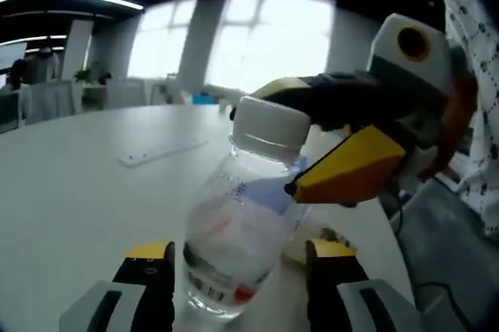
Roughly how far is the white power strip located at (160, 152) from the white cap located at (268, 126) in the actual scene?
Straight line: 411 mm.

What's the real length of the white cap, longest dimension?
Around 32 mm long.

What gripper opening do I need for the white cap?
22 mm, roughly.

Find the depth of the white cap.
71 mm or so.

